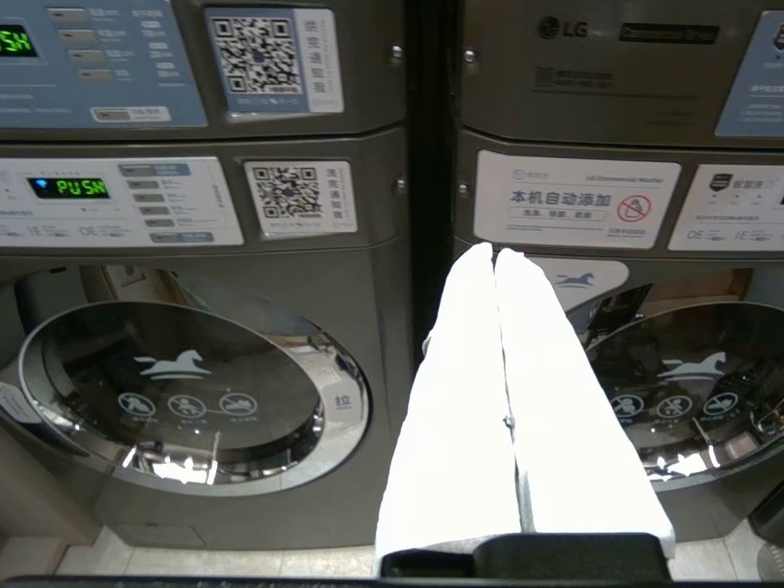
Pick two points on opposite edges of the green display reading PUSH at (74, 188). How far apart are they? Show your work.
Actual size ≈ 6.8 cm
Edge pixels: (31, 188), (105, 188)
Apparent size = 105 − 31 = 74 px
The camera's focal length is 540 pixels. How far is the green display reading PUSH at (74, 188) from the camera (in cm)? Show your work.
Distance = focal length × actual size ÷ apparent size = 540 × 6.8 ÷ 74 = 49.6 cm
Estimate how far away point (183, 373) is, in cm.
75.0
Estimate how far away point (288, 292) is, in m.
0.626
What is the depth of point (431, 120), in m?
0.550
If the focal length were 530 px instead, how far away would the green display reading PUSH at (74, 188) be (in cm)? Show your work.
Distance = focal length × actual size ÷ apparent size = 530 × 6.8 ÷ 74 = 48.7 cm
